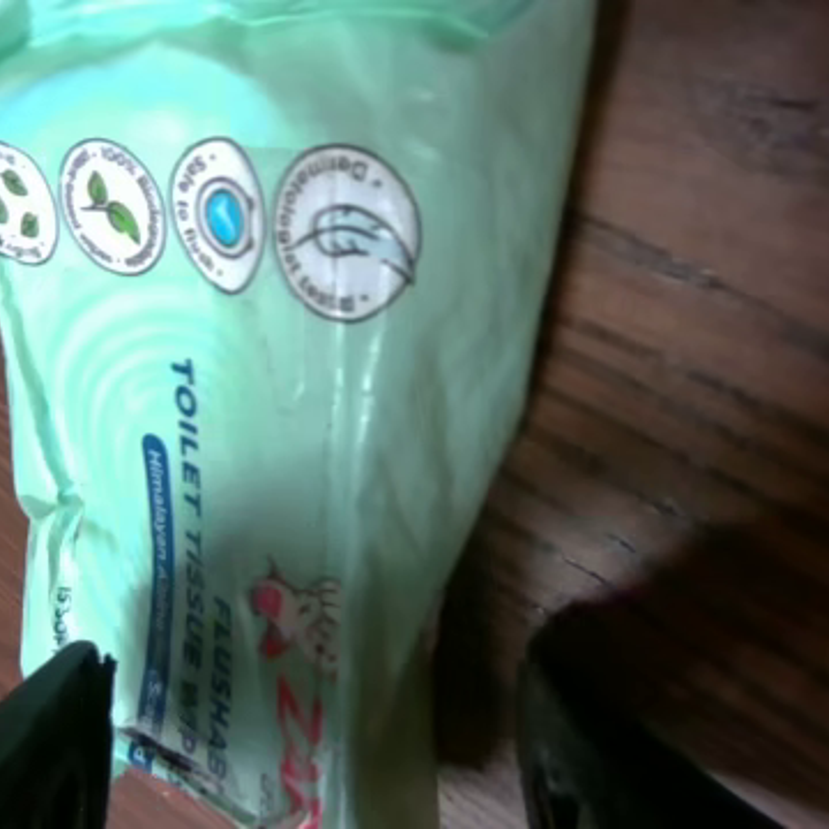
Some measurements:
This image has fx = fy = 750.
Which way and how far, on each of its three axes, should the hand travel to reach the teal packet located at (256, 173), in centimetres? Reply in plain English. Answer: Head 0.7 cm to the left, 6.3 cm up and 0.1 cm back.
